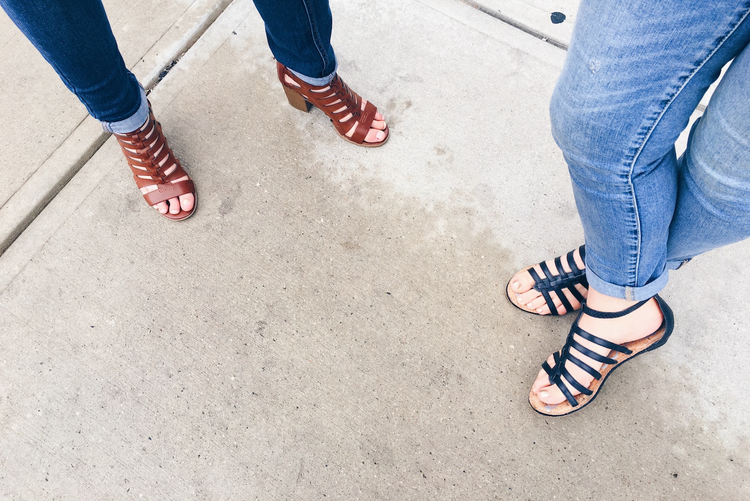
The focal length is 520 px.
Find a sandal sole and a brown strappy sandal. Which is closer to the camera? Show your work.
Sandal sole: at (608, 370), depth ≈ 75.3 cm
Brown strappy sandal: at (150, 170), depth ≈ 89.9 cm
Depths: 75.3 < 89.9
Answer: sandal sole
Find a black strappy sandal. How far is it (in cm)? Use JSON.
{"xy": [608, 361], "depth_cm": 73.8}
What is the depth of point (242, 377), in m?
0.819
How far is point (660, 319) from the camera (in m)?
0.738
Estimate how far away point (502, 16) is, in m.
1.058
